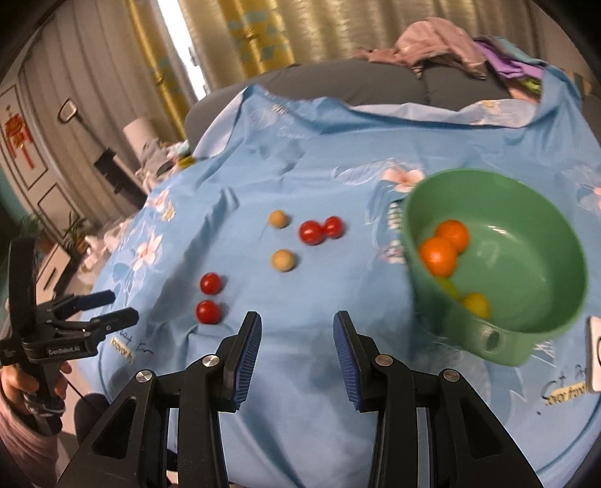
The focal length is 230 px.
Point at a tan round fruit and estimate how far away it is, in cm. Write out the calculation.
Position in the image: (282, 259)
Edges: (272, 255), (294, 265)
Apparent size = √((294 − 272)² + (265 − 255)²) = 24 px
True size ≈ 2.8 cm
Distance from the camera = focal length × true size ÷ apparent size = 230 × 2.8 ÷ 24 = 26.8 cm
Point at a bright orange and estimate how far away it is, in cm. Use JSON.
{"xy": [453, 231], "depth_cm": 20.5}
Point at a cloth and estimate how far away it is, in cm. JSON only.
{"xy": [318, 160], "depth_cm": 42.4}
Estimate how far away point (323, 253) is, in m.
0.277
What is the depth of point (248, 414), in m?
0.152
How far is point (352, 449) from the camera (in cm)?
12.6
